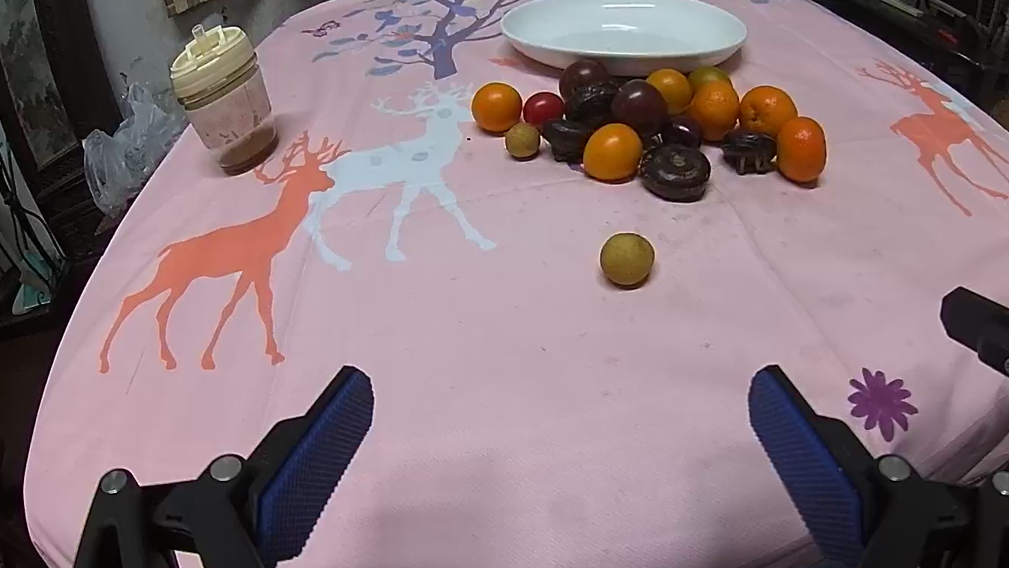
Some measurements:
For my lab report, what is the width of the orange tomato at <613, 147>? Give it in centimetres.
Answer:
Approx. 3.5 cm
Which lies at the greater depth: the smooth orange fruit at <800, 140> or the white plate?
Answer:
The white plate
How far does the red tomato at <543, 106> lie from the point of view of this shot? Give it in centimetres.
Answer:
Approx. 32.7 cm
